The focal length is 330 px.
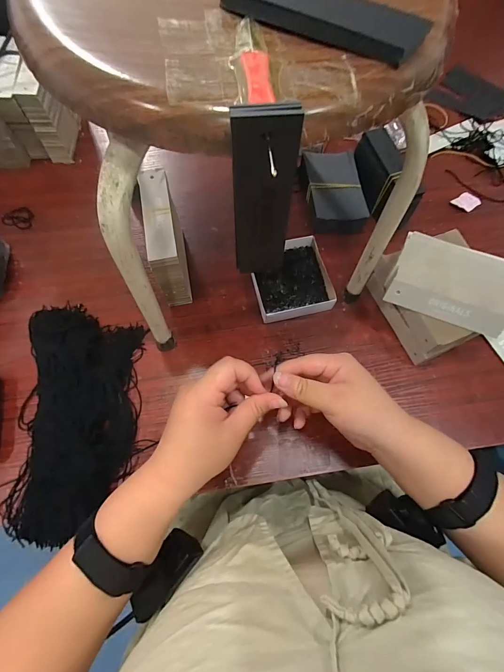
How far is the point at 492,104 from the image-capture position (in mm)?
582

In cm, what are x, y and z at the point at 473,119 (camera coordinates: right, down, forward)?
(38.6, -37.7, 58.2)

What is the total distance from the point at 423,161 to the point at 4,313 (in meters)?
0.522

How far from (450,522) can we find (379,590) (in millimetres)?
130

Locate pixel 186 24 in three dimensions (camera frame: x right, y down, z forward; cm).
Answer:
(-4.0, -19.1, 20.5)

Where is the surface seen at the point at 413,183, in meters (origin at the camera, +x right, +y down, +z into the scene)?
(0.131, -0.124, 0.271)

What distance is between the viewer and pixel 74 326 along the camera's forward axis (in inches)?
16.48

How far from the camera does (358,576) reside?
0.208 meters

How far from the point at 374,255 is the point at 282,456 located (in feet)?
0.816

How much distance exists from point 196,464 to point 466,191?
1.875ft

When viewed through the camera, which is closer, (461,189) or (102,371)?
(102,371)

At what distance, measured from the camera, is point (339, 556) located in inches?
8.90

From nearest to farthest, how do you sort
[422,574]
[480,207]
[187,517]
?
1. [422,574]
2. [187,517]
3. [480,207]

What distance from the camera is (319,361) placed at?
31.0 cm

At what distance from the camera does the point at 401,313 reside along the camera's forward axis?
0.417m

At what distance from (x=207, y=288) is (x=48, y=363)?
21.5cm

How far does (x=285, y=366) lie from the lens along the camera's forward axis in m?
0.316

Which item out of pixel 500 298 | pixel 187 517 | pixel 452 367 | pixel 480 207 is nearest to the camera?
pixel 500 298

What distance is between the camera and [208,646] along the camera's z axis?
0.182 metres

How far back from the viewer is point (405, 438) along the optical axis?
0.280 metres

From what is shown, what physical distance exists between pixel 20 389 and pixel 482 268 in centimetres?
56.1

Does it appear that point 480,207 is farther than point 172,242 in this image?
Yes

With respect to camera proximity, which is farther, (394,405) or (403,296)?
(403,296)
